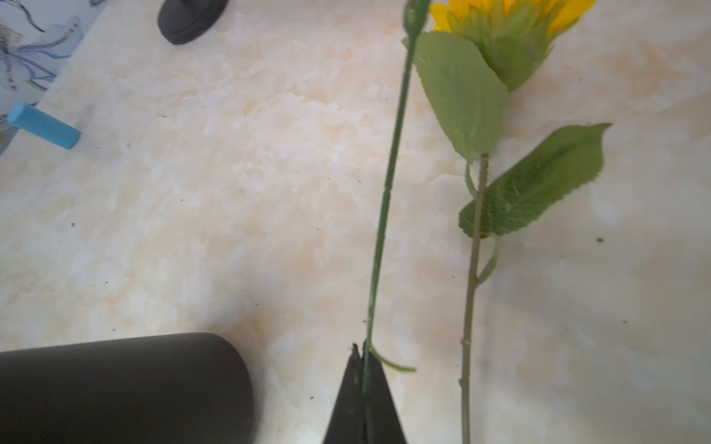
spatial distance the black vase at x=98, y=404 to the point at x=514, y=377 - 192 mm
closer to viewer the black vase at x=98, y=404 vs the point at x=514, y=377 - The black vase at x=98, y=404
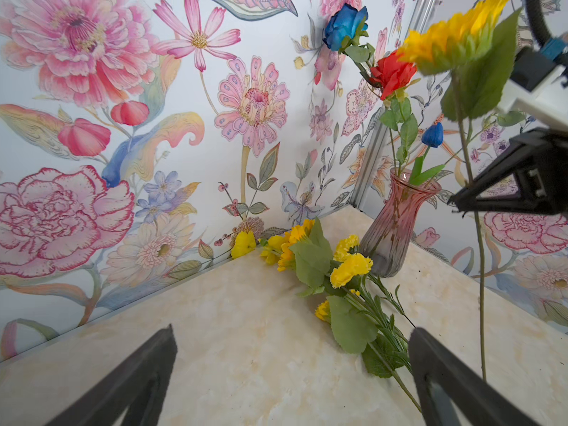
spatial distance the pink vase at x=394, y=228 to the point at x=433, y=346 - 452 mm
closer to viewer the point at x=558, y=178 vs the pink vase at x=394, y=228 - The point at x=558, y=178
